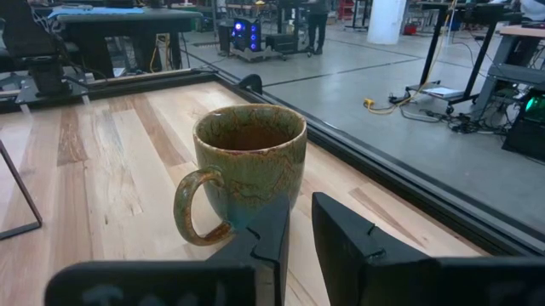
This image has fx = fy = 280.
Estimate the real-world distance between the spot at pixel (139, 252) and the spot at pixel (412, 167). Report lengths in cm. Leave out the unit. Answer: 215.9
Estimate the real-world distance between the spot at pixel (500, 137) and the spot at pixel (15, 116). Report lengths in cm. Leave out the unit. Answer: 324.4
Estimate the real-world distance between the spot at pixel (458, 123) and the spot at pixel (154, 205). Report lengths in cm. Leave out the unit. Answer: 313.9
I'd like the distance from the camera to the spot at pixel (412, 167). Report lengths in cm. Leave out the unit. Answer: 207.1
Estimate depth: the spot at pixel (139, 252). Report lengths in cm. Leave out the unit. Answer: 26.2
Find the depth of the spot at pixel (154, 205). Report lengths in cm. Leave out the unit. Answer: 32.2
